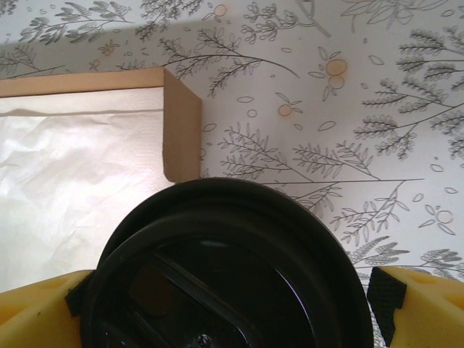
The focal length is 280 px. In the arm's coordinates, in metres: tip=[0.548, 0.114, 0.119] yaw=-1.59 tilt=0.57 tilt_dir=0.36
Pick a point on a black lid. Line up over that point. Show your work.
Black lid: at (218, 264)
Spot straight below the gripper: (237, 281)
Error right in the picture ≈ 0.000 m
Error up in the picture ≈ 0.010 m
Picture right, in the arm's axes = (cos(yaw), sin(yaw)) = (cos(-1.59), sin(-1.59)) = (-0.019, -1.000)
Picture up, in the arm's axes = (-sin(yaw), cos(yaw)) = (1.000, -0.019)
Move = error right × picture right + error up × picture up = 0.000 × (-0.019, -1.000) + 0.010 × (1.000, -0.019) = (0.010, 0.000) m
Goal = tip + move = (0.548, 0.114) + (0.010, 0.000) = (0.558, 0.114) m
Distance to move = √(0.010² + 0.000²) = 0.010 m
Lined up to begin with (within 0.02 m)? 0.010 < 0.02, so yes
